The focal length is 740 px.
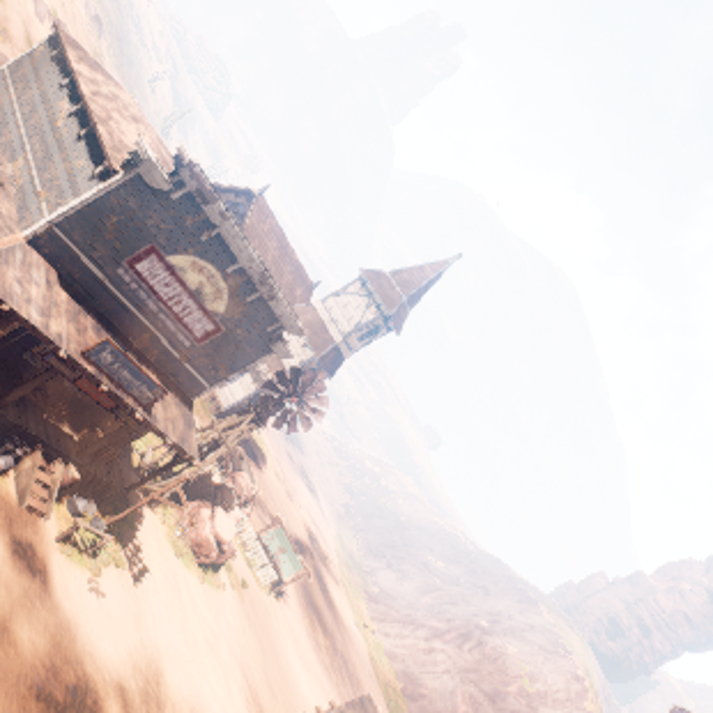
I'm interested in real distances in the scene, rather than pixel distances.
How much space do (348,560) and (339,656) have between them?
2533 cm

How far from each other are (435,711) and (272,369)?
2975 cm

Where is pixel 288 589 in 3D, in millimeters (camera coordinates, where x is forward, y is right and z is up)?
(44441, -4380, -13092)

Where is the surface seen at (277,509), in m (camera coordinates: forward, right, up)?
(53.57, -6.09, -10.44)

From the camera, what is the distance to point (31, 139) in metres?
18.8

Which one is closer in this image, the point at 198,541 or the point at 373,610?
the point at 198,541

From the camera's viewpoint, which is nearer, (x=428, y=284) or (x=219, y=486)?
(x=219, y=486)

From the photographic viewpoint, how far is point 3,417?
18964 millimetres

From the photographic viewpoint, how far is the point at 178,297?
21348 millimetres

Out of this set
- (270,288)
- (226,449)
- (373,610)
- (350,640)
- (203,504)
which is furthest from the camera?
(373,610)

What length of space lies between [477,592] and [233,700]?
5731cm

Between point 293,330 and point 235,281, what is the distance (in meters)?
3.52

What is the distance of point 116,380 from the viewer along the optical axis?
19.8m

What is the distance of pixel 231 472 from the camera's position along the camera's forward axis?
41.7 m

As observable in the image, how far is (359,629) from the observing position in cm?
6003

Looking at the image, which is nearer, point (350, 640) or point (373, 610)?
point (350, 640)

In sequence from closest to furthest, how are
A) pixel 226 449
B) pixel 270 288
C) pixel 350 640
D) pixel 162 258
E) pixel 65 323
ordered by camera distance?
pixel 65 323, pixel 162 258, pixel 270 288, pixel 226 449, pixel 350 640

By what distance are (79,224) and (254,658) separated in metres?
21.7

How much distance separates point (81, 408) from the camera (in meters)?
23.2

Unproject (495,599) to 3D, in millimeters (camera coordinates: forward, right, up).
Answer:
(81766, 12767, -23548)

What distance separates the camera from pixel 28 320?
16.2 m

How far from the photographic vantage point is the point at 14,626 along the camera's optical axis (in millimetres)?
16763

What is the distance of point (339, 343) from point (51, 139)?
32.2 meters
